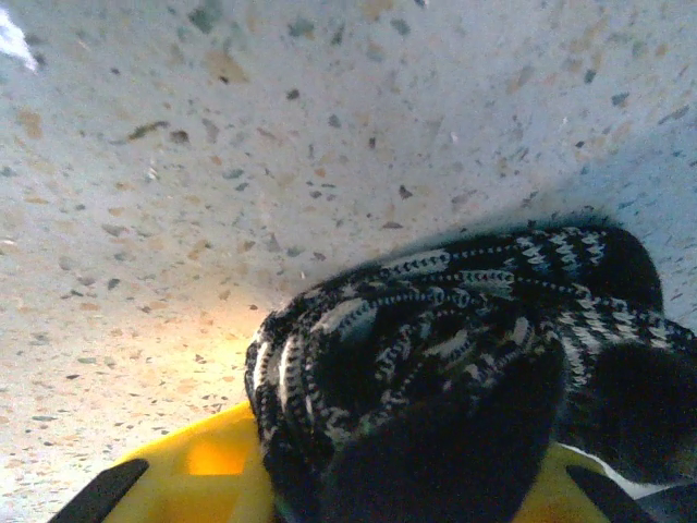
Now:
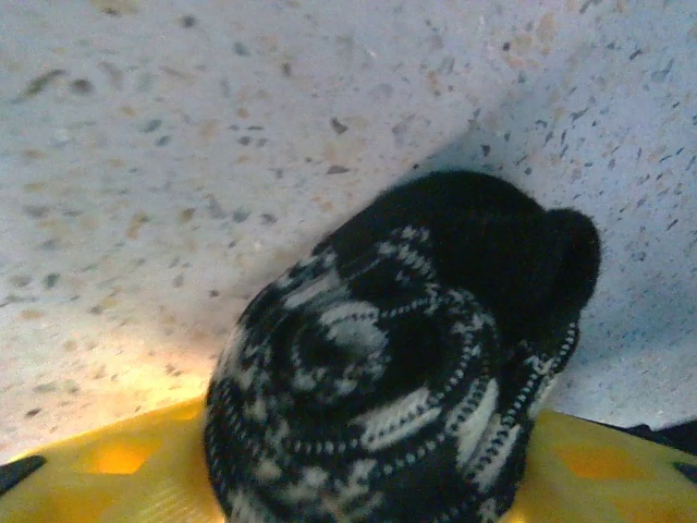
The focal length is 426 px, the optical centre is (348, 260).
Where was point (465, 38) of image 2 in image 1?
[544, 134]
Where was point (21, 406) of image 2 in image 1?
[62, 372]
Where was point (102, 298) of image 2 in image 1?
[153, 301]
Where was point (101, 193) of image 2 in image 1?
[174, 222]
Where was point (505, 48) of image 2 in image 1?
[578, 145]
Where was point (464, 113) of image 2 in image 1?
[522, 193]
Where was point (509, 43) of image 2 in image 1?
[583, 141]
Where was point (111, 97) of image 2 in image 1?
[204, 148]
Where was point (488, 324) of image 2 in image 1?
moved
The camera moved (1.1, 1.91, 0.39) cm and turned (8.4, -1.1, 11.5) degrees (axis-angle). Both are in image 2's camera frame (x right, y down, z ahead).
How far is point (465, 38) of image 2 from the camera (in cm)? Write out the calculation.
Match in image 1: (544, 134)
Lens distortion: small
With the camera's turn undone = (544, 134) rotated by (-8.4, 1.1, -11.5) degrees = (524, 163)
Disparity in y = 163 - 38 = 125 px
Pixels from centre = 163 - 260 = -97 px
Depth = (focal length * move down - pixels from centre * move ahead) / disparity = (426 * 1.91 - (-97) * 0.39) / 125 = (813.66 - (-37.83)) / 125 = 851.49 / 125 = 6.8 cm
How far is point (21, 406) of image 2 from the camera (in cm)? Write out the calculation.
Match in image 1: (62, 372)
Lens distortion: small
With the camera's turn undone = (62, 372) rotated by (-8.4, 1.1, -11.5) degrees = (92, 498)
Disparity in y = 498 - 406 = 92 px
Pixels from centre = 498 - 260 = 238 px
Depth = (focal length * move down - pixels from centre * move ahead) / disparity = (426 * 1.91 - 238 * 0.39) / 92 = (813.66 - 92.82) / 92 = 720.84 / 92 = 7.8 cm
